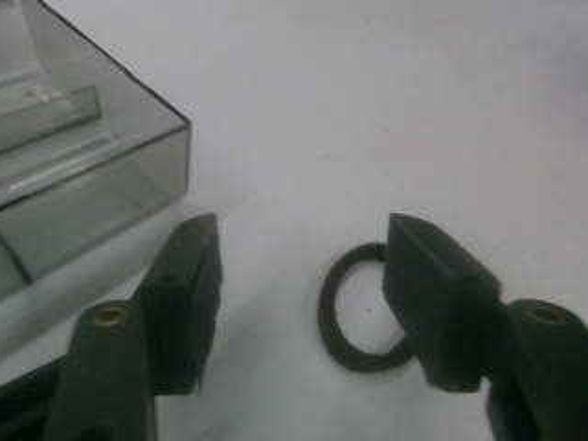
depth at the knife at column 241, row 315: No knife in view
true distance the point at column 210, row 173 to the point at column 506, row 254: 13.6 centimeters
the point at column 498, row 248 z distance from camera: 18.4 centimeters
box in view: True
